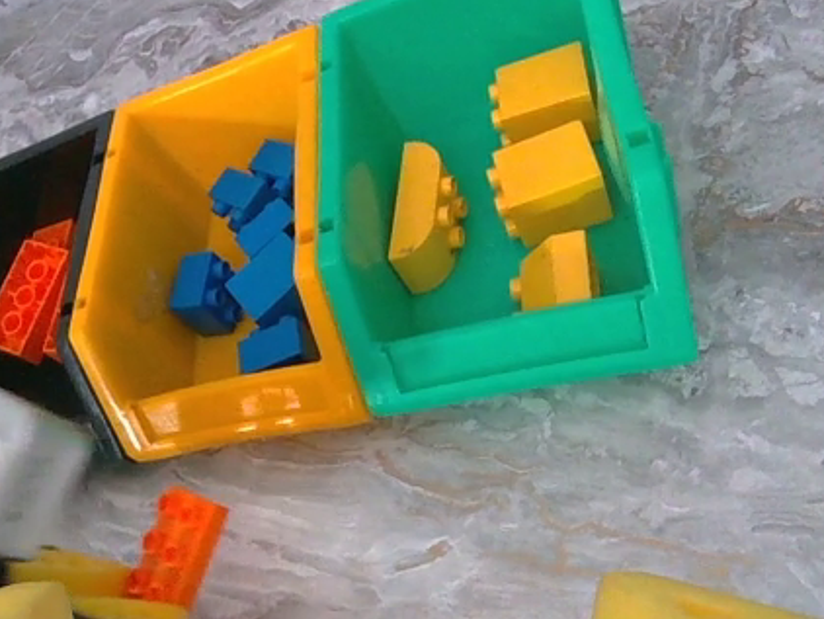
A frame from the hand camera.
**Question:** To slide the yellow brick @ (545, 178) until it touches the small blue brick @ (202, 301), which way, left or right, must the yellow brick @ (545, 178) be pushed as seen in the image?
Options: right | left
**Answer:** left

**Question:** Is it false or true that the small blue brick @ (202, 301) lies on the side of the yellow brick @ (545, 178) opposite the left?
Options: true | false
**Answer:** false

